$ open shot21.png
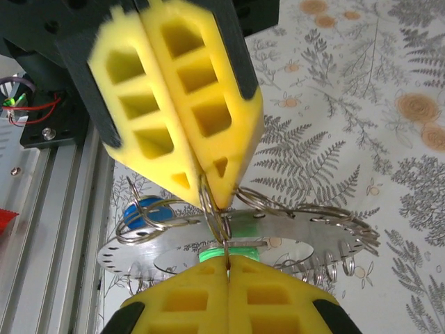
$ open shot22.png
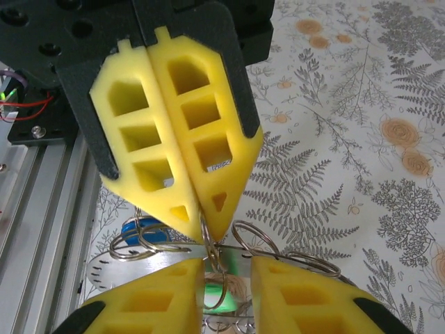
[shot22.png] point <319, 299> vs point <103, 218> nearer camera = point <319, 299>
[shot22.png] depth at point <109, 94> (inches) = 3.1
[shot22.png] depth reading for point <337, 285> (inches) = 2.7
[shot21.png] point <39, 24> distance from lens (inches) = 3.5
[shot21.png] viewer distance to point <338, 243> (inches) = 4.5
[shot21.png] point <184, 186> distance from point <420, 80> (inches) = 13.1
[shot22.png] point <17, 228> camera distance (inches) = 9.7
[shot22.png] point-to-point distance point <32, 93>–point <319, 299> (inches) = 15.1
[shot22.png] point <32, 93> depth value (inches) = 12.8
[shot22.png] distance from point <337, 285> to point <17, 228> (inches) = 11.1
